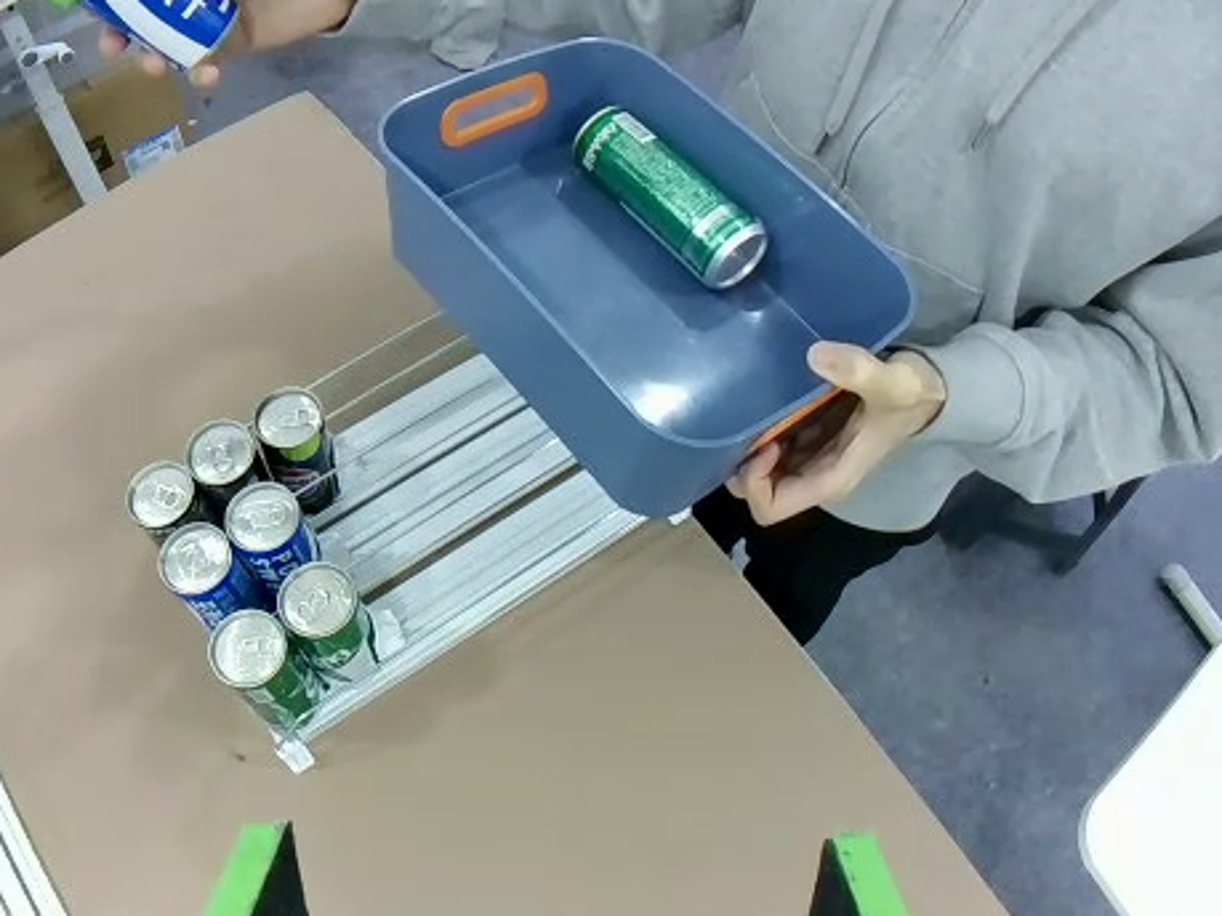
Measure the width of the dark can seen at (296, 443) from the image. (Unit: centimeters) About 5.2 cm, judging by the image.
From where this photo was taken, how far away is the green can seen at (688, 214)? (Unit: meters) The green can seen at (688, 214) sits about 0.535 m away.
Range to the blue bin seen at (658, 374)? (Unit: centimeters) Close to 55.2 cm.
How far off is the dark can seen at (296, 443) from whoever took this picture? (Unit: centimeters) Maybe 66.5 cm.
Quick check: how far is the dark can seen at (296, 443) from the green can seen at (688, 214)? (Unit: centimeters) 31.6 cm or so.
